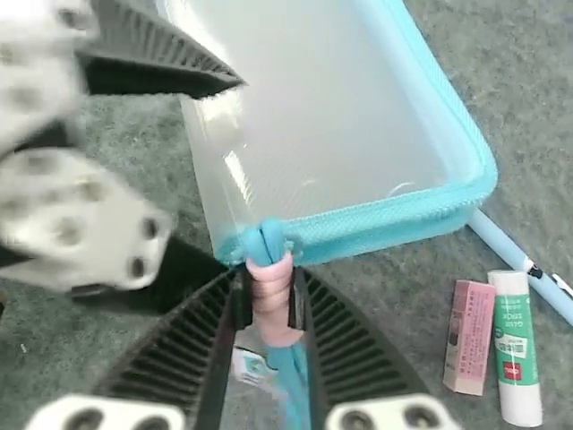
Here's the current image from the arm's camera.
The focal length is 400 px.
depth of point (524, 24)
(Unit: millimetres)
261 mm from the camera.

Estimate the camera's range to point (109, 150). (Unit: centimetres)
22.1 cm.

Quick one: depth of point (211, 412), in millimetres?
About 86 mm from the camera.

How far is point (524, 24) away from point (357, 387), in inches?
I'd say 10.8 in.

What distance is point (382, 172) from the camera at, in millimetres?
Approximately 225 mm.

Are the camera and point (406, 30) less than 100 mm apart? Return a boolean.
False

